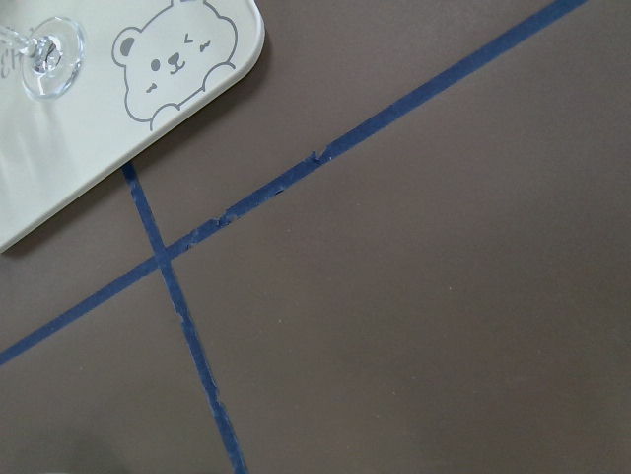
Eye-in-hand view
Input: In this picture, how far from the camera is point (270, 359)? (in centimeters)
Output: 28.2
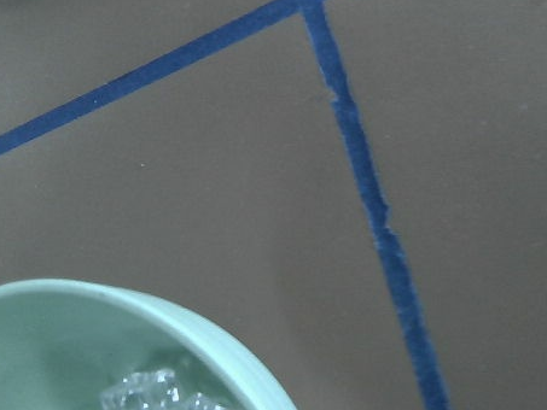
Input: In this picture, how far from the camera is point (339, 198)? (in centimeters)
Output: 23.2
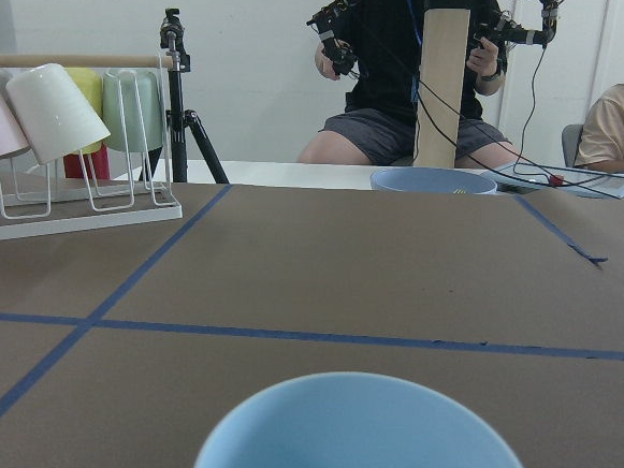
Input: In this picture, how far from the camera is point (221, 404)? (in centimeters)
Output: 26.7
